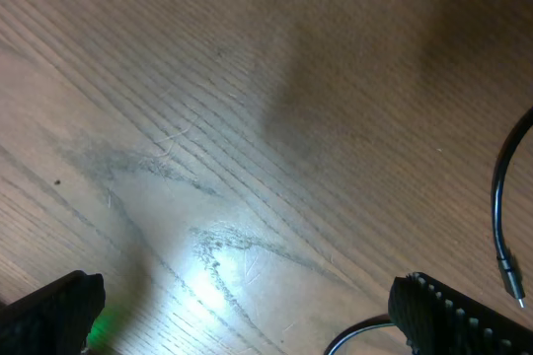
The small plug — depth, in inches? Round it. Say it as you would aloud.
seven inches
Say whether the small plug is left of the gripper.
no
